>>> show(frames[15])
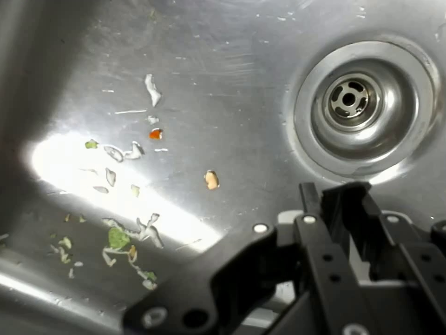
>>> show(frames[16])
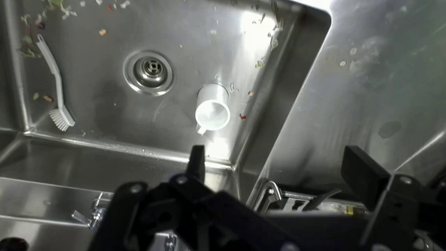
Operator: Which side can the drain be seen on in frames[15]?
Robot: Right.
